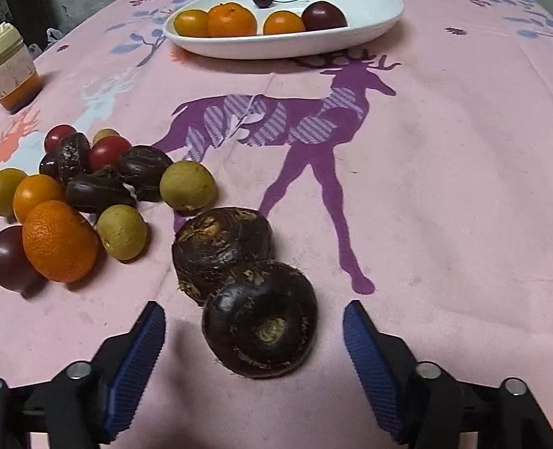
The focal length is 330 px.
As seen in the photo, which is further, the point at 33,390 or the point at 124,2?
the point at 124,2

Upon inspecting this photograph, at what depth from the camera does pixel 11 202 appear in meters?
0.177

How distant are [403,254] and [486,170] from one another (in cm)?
8.0

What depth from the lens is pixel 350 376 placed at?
10.9cm

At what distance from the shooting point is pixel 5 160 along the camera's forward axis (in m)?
0.243

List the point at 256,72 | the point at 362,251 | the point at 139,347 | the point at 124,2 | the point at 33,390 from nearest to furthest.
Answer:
the point at 33,390
the point at 139,347
the point at 362,251
the point at 256,72
the point at 124,2

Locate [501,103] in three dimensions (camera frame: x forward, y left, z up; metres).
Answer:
(0.187, -0.169, 0.089)

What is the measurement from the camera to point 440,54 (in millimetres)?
237

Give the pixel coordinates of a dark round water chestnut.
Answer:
(260,318)

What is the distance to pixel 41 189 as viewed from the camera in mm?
155

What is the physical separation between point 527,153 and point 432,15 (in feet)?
0.831

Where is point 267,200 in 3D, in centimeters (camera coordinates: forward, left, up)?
(16.5, 0.5, 1.2)

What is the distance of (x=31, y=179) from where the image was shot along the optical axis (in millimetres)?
156

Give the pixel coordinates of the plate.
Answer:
(379, 18)

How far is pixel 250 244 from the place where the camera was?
0.407ft

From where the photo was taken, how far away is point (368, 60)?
0.238 m

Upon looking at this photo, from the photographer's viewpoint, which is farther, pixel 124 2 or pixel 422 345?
pixel 124 2

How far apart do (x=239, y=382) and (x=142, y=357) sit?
41mm

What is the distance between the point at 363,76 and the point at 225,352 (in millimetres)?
214
